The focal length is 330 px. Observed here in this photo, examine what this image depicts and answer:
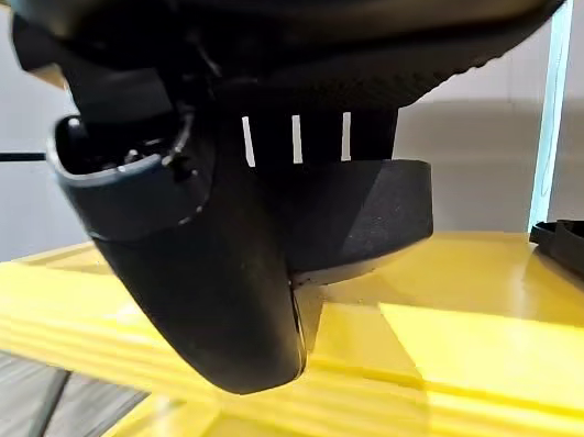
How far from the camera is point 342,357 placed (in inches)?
4.77

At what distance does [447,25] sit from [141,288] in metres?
0.065

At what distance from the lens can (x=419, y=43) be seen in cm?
5.0

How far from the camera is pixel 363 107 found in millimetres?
76

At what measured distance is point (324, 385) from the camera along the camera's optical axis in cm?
11.7

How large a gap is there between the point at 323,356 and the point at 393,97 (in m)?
0.094

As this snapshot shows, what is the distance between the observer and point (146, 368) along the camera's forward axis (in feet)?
0.505

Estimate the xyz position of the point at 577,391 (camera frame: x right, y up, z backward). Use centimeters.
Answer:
(9.6, -5.8, -10.6)

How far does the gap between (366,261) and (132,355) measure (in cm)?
13.4

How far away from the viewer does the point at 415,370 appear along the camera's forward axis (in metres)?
0.116

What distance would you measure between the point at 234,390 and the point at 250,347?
18 mm

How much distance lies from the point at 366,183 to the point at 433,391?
0.078 meters

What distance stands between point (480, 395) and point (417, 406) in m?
0.021

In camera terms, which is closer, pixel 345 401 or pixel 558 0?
pixel 558 0

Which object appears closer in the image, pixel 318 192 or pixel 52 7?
pixel 52 7

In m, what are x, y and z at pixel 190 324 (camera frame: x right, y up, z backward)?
(-0.020, -0.021, -0.065)

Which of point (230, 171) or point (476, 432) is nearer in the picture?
point (230, 171)

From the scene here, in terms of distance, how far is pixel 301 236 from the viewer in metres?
0.081

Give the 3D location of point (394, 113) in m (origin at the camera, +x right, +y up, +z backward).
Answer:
(0.034, 0.035, -0.111)

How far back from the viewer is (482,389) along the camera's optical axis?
108 millimetres

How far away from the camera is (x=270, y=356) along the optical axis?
3.03 inches
